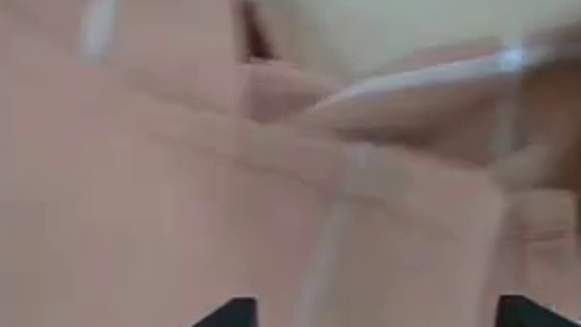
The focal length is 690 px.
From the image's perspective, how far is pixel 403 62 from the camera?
0.875ft

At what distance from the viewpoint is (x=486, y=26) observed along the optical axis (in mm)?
256

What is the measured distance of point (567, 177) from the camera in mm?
221

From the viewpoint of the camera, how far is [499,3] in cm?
25.6

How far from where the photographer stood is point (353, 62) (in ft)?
0.91

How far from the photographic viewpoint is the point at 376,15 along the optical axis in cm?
27.8

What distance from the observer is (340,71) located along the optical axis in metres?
0.28
